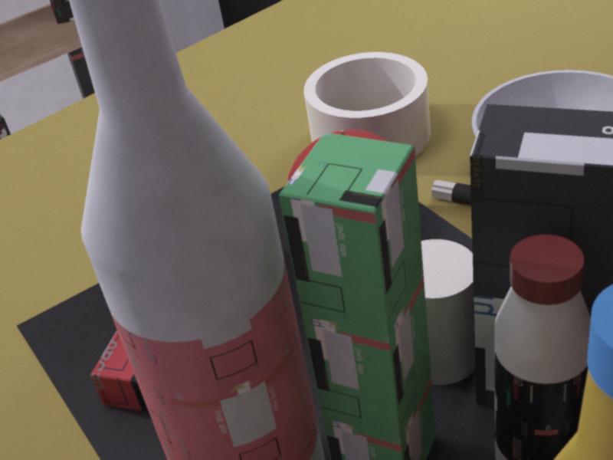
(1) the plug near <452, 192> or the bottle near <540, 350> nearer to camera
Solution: the bottle
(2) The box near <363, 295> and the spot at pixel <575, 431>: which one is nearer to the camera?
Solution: the box near <363, 295>
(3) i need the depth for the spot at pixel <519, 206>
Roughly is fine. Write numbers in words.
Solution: three hundred ninety-eight millimetres
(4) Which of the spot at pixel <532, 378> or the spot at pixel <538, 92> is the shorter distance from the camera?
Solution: the spot at pixel <532, 378>
